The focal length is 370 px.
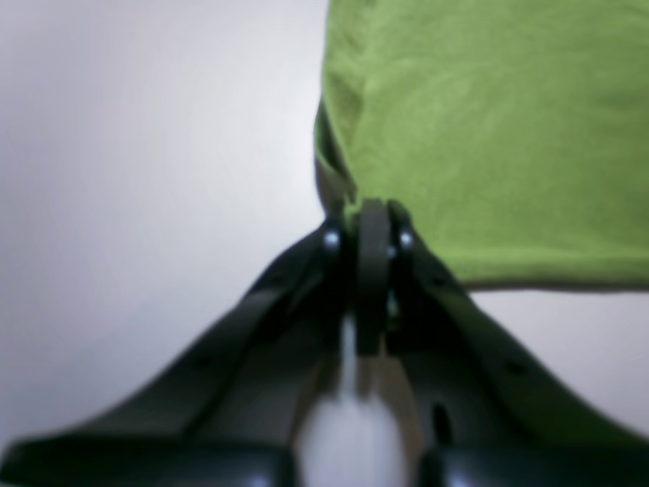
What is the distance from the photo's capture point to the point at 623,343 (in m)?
0.121

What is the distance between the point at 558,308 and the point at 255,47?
157mm

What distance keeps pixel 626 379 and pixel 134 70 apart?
0.714 ft

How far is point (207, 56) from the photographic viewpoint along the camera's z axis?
155 millimetres

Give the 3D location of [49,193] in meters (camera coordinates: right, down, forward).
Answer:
(-0.097, -0.018, 0.140)

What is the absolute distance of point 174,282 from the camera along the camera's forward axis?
12.8 cm

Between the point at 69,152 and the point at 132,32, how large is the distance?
0.057 metres

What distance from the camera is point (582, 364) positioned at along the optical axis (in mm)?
120

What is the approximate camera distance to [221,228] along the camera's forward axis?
0.440 ft

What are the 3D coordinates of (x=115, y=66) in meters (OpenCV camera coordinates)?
(-0.083, -0.070, 0.154)

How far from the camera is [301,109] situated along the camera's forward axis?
5.81 inches

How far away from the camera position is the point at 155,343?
0.123 m

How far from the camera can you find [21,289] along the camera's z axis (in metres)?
0.131

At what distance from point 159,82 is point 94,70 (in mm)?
27

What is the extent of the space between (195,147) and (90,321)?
0.229ft

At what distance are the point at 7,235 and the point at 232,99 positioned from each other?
0.302ft

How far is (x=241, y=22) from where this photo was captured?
158 millimetres

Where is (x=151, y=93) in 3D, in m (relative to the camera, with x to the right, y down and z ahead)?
(-0.067, -0.059, 0.151)
